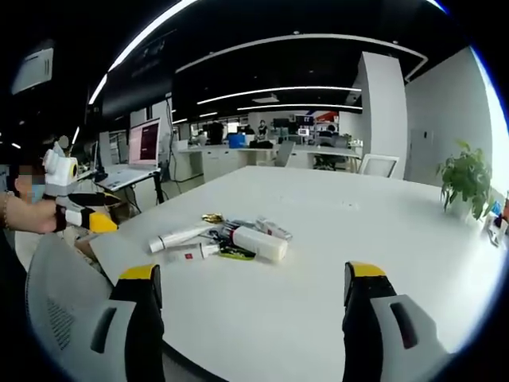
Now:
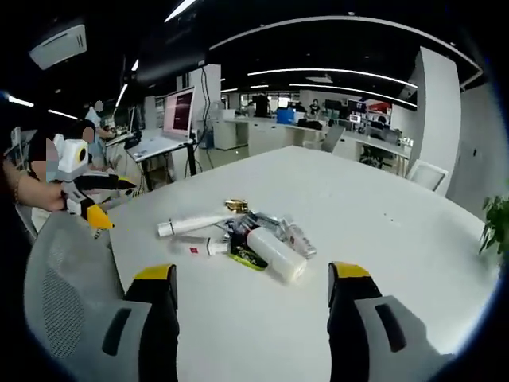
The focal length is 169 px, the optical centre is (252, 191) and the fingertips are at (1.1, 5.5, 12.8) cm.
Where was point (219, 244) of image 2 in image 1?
[211, 246]
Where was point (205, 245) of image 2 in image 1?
[199, 249]
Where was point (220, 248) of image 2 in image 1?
[212, 249]
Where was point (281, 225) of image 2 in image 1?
[256, 225]
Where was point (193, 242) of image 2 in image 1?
[187, 248]
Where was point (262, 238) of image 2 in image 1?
[246, 234]
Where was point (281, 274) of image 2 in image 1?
[268, 257]
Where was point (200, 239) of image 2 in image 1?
[193, 245]
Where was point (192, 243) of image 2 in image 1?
[187, 249]
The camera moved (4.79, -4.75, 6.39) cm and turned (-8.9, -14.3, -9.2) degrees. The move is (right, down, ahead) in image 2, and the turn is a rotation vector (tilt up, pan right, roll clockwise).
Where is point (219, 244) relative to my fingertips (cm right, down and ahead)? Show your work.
Match in image 1: (211, 246)
Lens distortion: small
Corrected for the turn = (211, 246) rotated by (8.9, 14.3, 9.2) degrees = (249, 213)
Disparity in y = 213 - 244 = -31 px
Pixels from centre = 213 - 191 = 22 px
Depth = (focal length × move down - pixels from centre × move ahead) / disparity = (169 × (-4.75) - 22 × 6.39) / (-31) = (-802.75 - 140.58) / (-31) = -943.33 / (-31) = 30.4 cm
Right of the camera ≈ -6.2 cm
Down from the camera ≈ 10.1 cm
Offset = (right, down, depth) - fingertips = (-6.2, 10.1, 30.4) - (1.1, 5.5, 12.8) = (-7.3, 4.6, 17.6) cm
Would the fingertips close on that exact spot? no
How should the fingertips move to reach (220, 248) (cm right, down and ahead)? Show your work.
Match in image 1: (212, 249)
Lens distortion: small
Corrected for the turn = (212, 249) rotated by (8.9, 14.3, 9.2) degrees = (249, 216)
Disparity in y = 216 - 248 = -32 px
Pixels from centre = 216 - 191 = 25 px
Depth = (focal length × move down - pixels from centre × move ahead) / disparity = (169 × (-4.75) - 25 × 6.39) / (-32) = (-802.75 - 159.75) / (-32) = -962.5 / (-32) = 30.1 cm
Right of the camera ≈ -6.0 cm
Down from the camera ≈ 10.8 cm
Offset = (right, down, depth) - fingertips = (-6.0, 10.8, 30.1) - (1.1, 5.5, 12.8) = (-7.1, 5.3, 17.3) cm
Would the fingertips close on that exact spot? no
